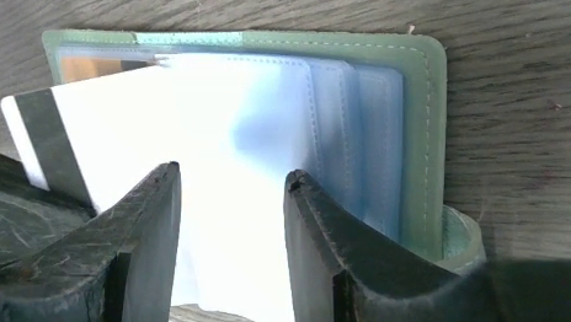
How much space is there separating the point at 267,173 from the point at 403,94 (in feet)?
0.162

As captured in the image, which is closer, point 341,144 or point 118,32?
point 341,144

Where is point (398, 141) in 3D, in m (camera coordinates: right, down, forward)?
(0.026, -0.005, 0.129)

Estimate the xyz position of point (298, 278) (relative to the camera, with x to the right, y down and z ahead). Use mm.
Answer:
(2, 24, 113)

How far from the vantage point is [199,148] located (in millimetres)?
167

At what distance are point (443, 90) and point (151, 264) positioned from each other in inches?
2.87

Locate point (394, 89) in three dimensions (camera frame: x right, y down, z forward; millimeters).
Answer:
(25, -17, 125)

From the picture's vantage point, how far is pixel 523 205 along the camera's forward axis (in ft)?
0.402

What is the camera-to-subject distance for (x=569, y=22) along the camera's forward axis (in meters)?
0.103

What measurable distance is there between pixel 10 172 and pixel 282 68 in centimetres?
9.8

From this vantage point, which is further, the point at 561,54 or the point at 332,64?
the point at 332,64

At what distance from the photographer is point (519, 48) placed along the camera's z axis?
110 mm

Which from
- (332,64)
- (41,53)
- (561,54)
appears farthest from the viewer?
(41,53)

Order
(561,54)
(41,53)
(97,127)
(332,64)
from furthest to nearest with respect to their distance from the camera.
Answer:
(41,53) > (97,127) > (332,64) > (561,54)

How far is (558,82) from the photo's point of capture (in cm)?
10.8

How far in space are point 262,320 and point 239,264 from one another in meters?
0.021

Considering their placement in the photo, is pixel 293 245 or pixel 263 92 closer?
pixel 293 245

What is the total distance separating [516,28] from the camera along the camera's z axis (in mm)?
109

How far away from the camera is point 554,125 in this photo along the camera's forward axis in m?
0.112

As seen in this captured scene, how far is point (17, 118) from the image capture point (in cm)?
15.7

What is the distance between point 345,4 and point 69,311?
0.099 meters

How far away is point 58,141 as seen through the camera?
6.36 inches

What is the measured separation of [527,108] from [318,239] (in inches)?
2.14
